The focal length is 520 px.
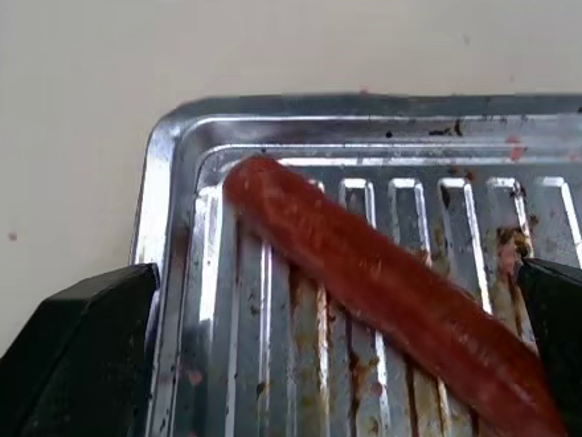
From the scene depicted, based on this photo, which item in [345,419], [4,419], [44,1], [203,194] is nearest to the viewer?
[4,419]

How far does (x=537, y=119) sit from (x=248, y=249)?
0.084 meters

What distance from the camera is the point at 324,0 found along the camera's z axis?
0.175m

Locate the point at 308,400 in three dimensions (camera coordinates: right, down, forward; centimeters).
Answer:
(0.4, 3.8, 10.9)

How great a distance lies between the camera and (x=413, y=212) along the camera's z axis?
0.425 feet

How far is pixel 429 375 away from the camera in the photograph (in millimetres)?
111

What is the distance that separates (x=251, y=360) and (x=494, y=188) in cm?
7.5

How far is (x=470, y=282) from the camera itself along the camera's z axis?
0.121 metres

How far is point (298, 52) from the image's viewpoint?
0.532 feet

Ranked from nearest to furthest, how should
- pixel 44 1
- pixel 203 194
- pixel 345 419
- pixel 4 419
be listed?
pixel 4 419 → pixel 345 419 → pixel 203 194 → pixel 44 1

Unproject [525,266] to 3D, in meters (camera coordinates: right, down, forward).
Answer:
(0.049, 0.010, 0.106)

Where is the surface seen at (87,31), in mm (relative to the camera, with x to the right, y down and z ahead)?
(-65, -60, 170)

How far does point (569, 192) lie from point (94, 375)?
0.388ft

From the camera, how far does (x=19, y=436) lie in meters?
0.055

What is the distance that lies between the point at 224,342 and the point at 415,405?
0.043 metres

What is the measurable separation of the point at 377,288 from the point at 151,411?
0.172 ft

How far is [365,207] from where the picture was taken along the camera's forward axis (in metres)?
0.130

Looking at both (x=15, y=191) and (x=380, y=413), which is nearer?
(x=380, y=413)

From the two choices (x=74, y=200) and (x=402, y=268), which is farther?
(x=74, y=200)

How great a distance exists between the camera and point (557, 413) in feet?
0.312

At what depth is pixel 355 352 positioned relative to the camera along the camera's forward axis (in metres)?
0.113
